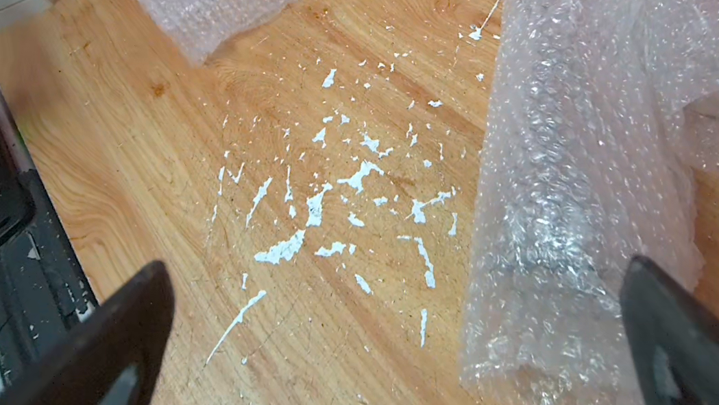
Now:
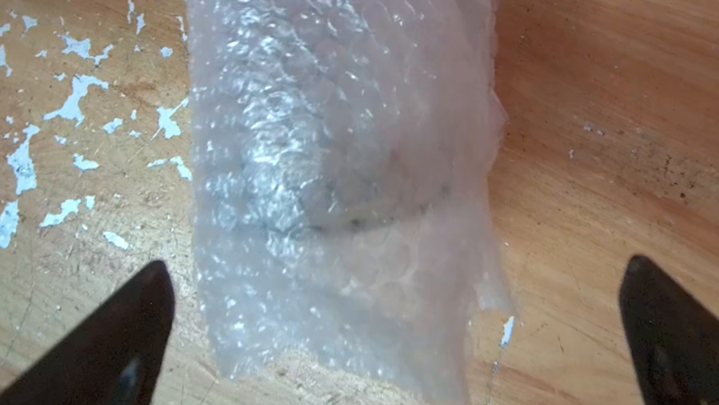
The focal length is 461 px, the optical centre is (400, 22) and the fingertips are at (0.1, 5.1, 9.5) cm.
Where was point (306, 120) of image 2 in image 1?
[575, 207]
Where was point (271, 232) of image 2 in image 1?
[552, 273]
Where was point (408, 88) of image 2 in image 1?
[640, 213]
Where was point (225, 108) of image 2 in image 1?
[520, 188]
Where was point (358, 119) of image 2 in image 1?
[609, 217]
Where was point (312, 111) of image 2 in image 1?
[578, 202]
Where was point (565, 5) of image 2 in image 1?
out of view
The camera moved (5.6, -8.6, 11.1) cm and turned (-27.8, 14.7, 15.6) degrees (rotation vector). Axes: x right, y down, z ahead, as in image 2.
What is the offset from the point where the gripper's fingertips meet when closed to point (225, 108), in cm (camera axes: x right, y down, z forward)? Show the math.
Same point in image 1: (520, 188)
Lens distortion: small
With the camera's turn undone = (520, 188) rotated by (27.8, -14.7, -15.6) degrees = (403, -63)
Shift in x = 403 - 225 = 178 px
Pixels from centre = 403 - 400 = 3 px
Depth = (focal length · move right - pixels from centre · move ahead) / shift = (461 · 5.6 - 3 · 11.1) / 178 = (2581.6 - 33.3) / 178 = 2548.3 / 178 = 14.3 cm
Right of the camera ≈ -5.4 cm
Down from the camera ≈ 2.5 cm
From the fingertips = (right, down, depth) - fingertips = (-5.4, 2.5, 14.3) - (0.1, 5.1, 9.5) = (-5.5, -2.6, 4.8) cm
Between the fingers? no
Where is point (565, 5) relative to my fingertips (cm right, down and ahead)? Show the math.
Same point in image 1: out of view, so can't triangulate
Depth by eye ≈ 24.1 cm
Right of the camera = (x - centre x) · depth / focal length = (565 - 400) · 24.1 / 461 = 8.6 cm
Down from the camera = (y - centre y) · depth / focal length = (5 - 22) · 24.1 / 461 = -0.9 cm
From the fingertips = (right, down, depth) - fingertips = (8.6, -0.9, 24.1) - (0.1, 5.1, 9.5) = (8.5, -6.0, 14.6) cm
Between the fingers? no
